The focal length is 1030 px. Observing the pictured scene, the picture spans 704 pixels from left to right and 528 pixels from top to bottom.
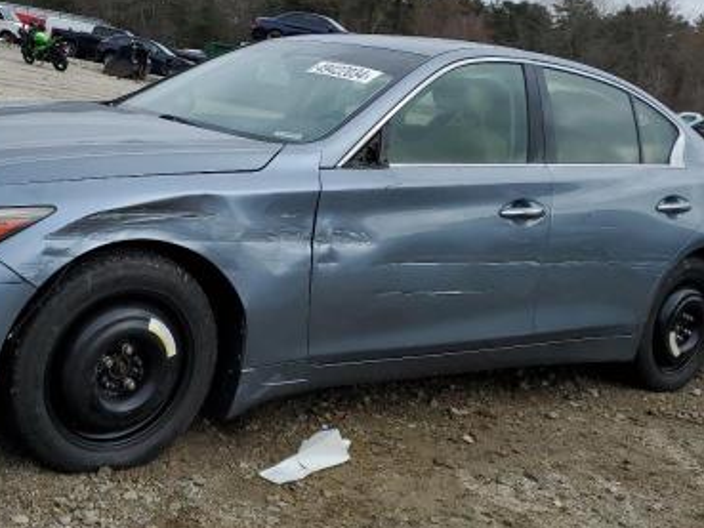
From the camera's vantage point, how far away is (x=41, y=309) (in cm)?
308

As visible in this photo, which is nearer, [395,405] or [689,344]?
[395,405]

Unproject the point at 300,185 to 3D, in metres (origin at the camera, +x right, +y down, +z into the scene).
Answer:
(-0.18, -0.27, 3.60)

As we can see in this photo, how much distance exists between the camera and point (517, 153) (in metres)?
4.45

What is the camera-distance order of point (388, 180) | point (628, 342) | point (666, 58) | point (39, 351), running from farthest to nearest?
point (666, 58) > point (628, 342) > point (388, 180) > point (39, 351)

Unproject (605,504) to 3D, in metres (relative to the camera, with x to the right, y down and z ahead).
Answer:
(0.92, 0.88, 3.94)

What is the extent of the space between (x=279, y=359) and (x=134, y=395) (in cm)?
54

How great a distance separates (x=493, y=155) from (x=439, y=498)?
1453mm

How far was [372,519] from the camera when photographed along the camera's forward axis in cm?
348

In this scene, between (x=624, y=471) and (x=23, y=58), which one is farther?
(x=23, y=58)

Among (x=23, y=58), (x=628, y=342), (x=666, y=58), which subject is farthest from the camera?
(x=666, y=58)

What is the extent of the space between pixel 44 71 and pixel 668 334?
23025 millimetres

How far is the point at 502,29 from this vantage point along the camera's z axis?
72.0 m

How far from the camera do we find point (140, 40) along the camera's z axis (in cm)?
3267

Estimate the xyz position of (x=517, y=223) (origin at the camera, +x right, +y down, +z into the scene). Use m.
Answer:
(0.67, -0.17, 4.28)

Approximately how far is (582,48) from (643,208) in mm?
61261

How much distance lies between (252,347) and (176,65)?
110ft

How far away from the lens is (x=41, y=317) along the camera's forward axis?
10.1 ft

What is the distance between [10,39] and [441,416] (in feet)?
122

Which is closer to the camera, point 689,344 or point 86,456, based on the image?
point 86,456

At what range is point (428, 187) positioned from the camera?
398 centimetres

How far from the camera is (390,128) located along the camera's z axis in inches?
156

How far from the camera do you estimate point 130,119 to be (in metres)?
4.09
